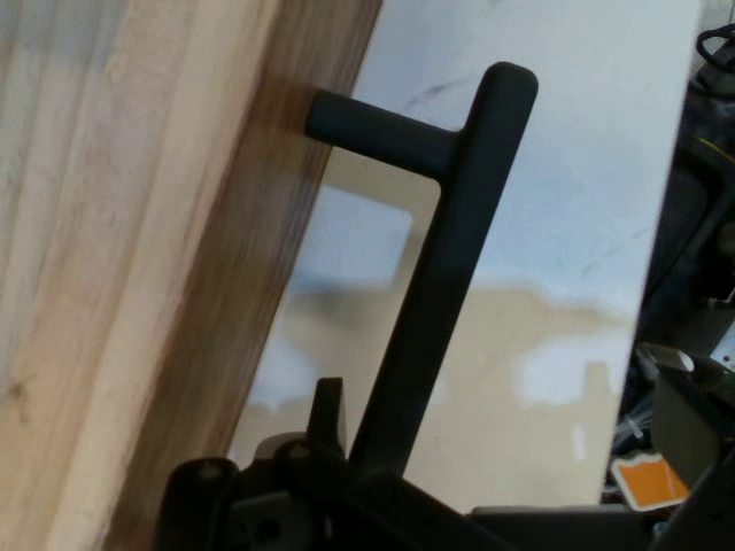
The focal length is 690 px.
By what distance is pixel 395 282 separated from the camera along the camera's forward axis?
25.1 centimetres

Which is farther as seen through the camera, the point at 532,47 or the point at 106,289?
the point at 532,47

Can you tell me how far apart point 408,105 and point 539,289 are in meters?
0.081

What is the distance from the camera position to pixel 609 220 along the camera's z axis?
0.808 feet

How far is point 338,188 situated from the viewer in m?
0.253

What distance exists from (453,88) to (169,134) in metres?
0.157

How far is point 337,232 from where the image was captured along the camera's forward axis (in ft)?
0.829

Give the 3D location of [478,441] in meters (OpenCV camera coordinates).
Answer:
(0.039, 0.060, 0.249)

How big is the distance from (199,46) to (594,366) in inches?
7.32

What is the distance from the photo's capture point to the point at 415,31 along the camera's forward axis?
25.1 centimetres

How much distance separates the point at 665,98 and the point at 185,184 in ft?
0.633

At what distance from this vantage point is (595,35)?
24.7 cm

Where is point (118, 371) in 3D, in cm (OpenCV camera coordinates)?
(-4.2, 1.7, 11.9)

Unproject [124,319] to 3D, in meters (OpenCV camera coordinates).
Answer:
(-0.041, 0.008, 0.118)

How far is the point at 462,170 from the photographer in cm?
17.3

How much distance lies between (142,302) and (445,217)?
0.083 metres

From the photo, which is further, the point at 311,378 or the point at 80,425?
the point at 311,378

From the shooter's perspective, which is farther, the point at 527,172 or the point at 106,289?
the point at 527,172

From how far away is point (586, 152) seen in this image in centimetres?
24.7

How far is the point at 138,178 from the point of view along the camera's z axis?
0.374 feet
